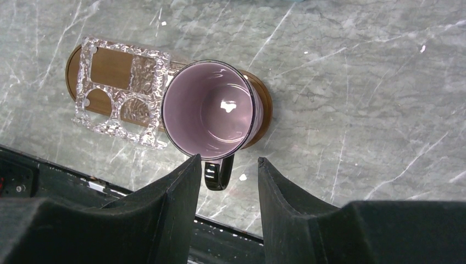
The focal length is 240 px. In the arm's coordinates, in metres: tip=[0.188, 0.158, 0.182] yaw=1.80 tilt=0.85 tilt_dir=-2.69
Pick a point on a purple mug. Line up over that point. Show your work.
Purple mug: pixel (212, 108)
Where the gripper would land: (266, 138)
Error right in the picture ≈ -0.062 m
Error up in the picture ≈ 0.038 m
Picture right, in the arm's axes = (cos(yaw), sin(yaw)) = (cos(1.80), sin(1.80)) = (-0.227, 0.974)
Picture up, in the arm's axes = (-sin(yaw), cos(yaw)) = (-0.974, -0.227)
Move = error right × picture right + error up × picture up = -0.062 × (-0.227, 0.974) + 0.038 × (-0.974, -0.227) = (-0.023, -0.069) m
Target = tip + move = (0.188, 0.158) + (-0.023, -0.069) = (0.165, 0.089) m
Distance to move = √((-0.023)² + (-0.069)²) = 0.073 m
Already lined up (within 0.02 m)? 0.073 ≥ 0.02, so no
